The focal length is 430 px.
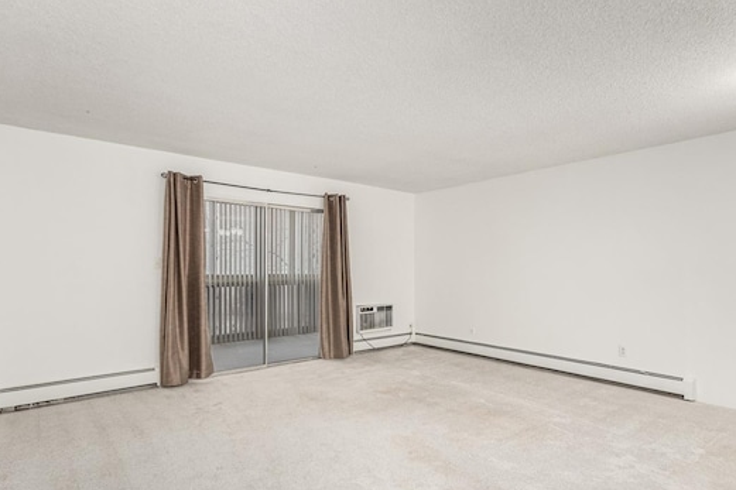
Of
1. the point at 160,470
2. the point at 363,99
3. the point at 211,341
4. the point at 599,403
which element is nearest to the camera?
the point at 160,470

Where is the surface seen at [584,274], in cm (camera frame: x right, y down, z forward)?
(254, 35, 487)

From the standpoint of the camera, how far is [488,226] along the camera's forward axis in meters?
5.97

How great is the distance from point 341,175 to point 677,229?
3979 mm

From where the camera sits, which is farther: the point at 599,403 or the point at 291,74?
the point at 599,403

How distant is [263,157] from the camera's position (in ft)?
16.4

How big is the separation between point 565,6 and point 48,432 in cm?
437

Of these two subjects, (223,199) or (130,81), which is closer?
(130,81)

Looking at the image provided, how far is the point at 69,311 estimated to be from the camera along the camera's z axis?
421cm

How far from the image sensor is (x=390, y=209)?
692 cm

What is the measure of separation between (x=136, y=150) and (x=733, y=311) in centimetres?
603

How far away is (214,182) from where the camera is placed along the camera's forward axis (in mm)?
5129

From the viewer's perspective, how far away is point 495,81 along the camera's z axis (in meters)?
2.87

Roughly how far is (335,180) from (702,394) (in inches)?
195

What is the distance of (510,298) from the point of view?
5620 millimetres

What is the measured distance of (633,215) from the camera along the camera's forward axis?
4460 millimetres

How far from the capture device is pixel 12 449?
2.98m

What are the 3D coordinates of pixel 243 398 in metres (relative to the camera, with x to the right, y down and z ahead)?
(-1.18, 1.47, 4.08)

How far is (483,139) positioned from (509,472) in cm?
292

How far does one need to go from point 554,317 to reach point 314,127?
359 cm

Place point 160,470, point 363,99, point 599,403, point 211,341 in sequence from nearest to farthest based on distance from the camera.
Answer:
point 160,470 → point 363,99 → point 599,403 → point 211,341

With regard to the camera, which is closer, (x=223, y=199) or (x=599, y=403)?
(x=599, y=403)

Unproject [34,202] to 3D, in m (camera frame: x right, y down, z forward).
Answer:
(-3.03, -0.38, 4.09)
